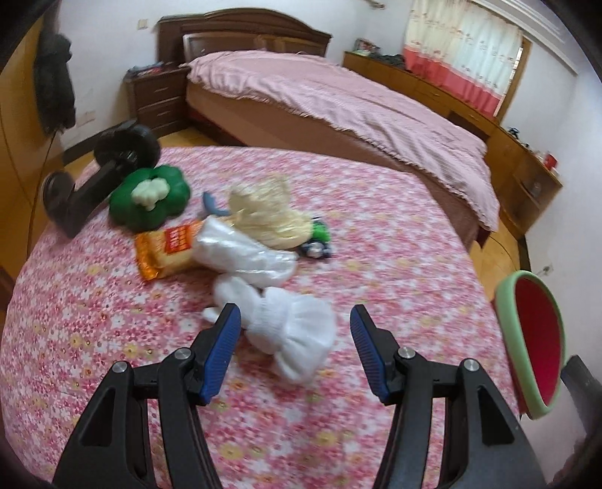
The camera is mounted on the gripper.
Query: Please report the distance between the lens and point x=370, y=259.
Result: The depth is 0.217m.
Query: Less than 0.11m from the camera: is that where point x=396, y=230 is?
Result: No.
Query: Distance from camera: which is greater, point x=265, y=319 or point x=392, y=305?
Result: Point x=392, y=305, I'd say.
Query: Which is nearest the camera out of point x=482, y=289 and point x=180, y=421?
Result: Point x=180, y=421 is in front.
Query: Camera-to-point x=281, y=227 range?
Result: 0.168m or so.
